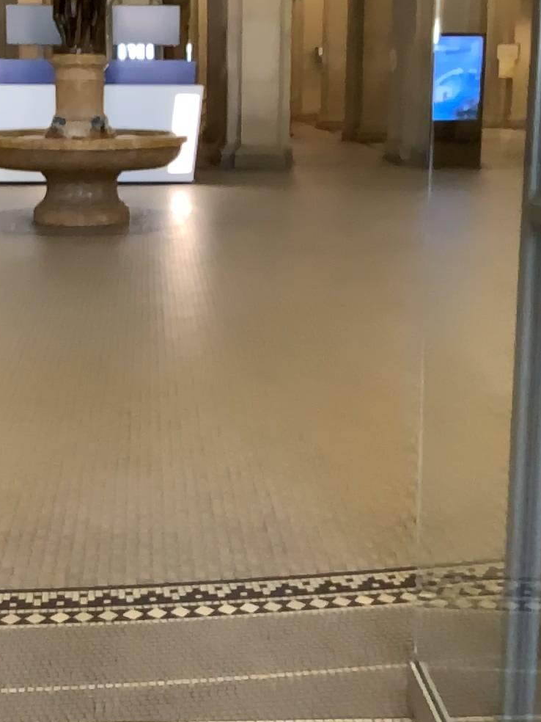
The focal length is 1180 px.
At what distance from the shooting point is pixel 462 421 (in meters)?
4.80

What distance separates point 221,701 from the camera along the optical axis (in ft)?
8.94

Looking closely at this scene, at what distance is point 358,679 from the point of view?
9.31 ft

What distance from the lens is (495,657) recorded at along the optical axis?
9.68ft

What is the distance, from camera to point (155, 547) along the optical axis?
11.6 ft

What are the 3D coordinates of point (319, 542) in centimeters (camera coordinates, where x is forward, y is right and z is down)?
(361, 14, 54)

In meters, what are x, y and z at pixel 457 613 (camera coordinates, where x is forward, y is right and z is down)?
(3.19, 0.48, 0.65)

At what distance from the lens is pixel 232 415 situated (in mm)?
4786

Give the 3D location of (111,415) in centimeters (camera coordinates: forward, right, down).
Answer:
(475, -64, 22)

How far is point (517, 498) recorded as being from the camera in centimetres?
252

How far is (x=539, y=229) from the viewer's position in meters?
2.29

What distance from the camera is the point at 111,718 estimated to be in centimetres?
264
